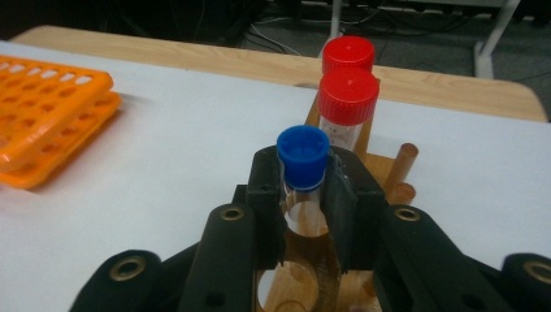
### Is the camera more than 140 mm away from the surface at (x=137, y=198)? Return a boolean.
true

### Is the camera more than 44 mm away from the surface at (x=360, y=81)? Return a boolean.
true

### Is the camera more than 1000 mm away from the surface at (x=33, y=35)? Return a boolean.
false

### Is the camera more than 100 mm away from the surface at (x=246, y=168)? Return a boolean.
true

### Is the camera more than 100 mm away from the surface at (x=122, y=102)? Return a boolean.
true

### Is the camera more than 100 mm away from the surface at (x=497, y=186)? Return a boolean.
true

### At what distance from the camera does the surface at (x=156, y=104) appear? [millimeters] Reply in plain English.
Estimated at 315 mm.

